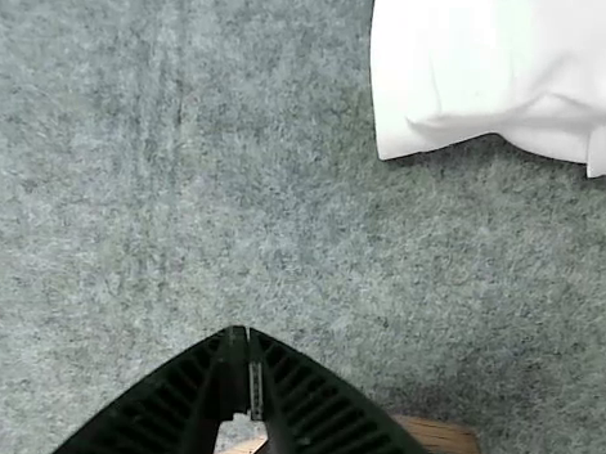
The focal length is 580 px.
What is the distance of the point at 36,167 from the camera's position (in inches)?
6.74

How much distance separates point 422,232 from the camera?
0.600 feet

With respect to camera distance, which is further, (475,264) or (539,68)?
(475,264)

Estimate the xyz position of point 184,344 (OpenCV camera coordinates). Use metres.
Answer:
(-0.040, 0.039, 0.194)

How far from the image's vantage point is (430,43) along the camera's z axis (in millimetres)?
161

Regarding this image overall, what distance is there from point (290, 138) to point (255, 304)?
0.055 meters

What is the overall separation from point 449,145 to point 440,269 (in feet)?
0.130

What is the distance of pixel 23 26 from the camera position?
0.157m

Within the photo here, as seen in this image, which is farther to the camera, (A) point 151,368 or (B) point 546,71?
(A) point 151,368

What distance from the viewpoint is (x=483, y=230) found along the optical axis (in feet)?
0.603

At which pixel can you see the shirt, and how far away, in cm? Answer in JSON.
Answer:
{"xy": [516, 50], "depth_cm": 16.0}

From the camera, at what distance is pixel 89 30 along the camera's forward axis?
15.8 cm

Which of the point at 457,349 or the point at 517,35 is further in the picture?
the point at 457,349

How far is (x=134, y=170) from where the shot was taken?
0.566 feet

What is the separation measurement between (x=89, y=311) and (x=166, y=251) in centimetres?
3.5

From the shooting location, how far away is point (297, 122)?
16.9 cm

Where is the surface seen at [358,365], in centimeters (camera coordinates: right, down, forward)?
(1.9, 4.7, 19.9)

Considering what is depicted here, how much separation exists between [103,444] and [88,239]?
102 mm
